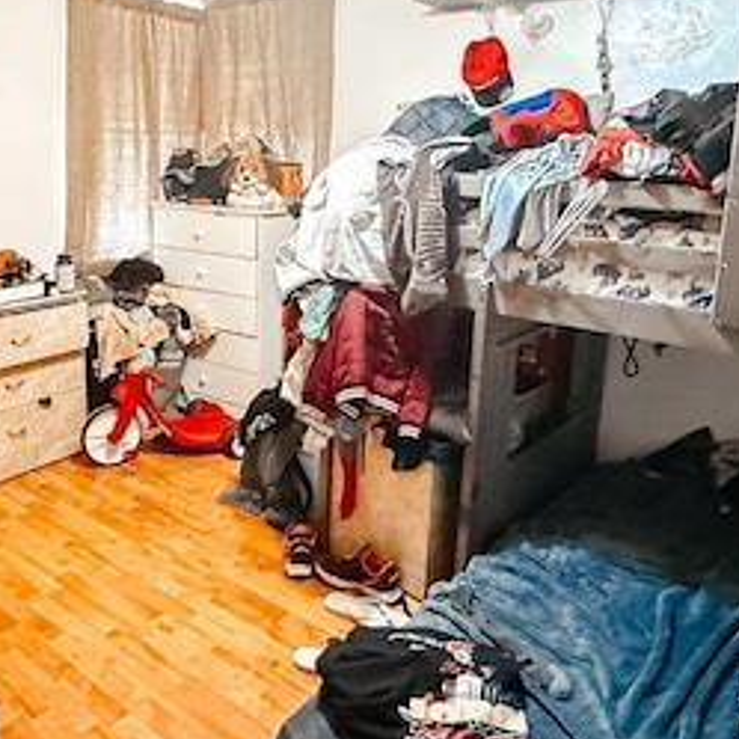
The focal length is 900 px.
So how far away from us is the spot at (247, 31) in this picture (centimeters)? Round it. Tell me briefly. -> Around 364 centimetres.
I need the depth offset of the spot at (227, 313) relative to the black bag located at (271, 461), please. (in centimeters) Round it. Tell me briefly. -> Close to 58 centimetres.
Let me check the distance from the black bag located at (271, 461) to the spot at (227, 313). (in centimeters) Round it. Tell me briefly. -> About 76 centimetres, straight-line.
